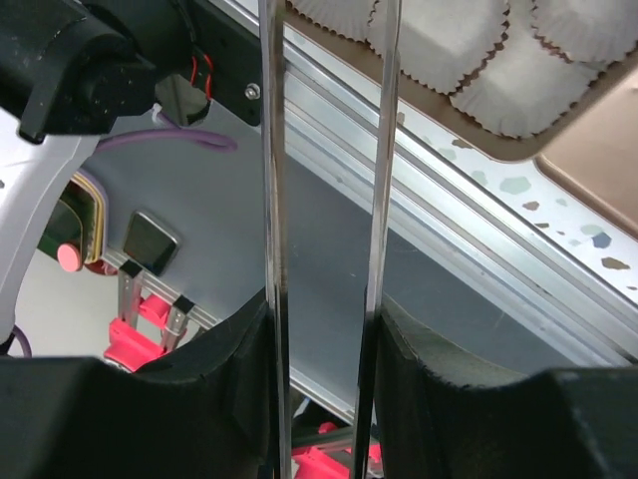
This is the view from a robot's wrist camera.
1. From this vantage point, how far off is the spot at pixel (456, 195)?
31.7 centimetres.
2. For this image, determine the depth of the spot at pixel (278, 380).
12.3 centimetres.
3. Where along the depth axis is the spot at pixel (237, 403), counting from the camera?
7.4 centimetres.
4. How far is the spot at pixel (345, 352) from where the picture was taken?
57.2 centimetres.
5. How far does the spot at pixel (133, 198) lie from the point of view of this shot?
52.1 centimetres.
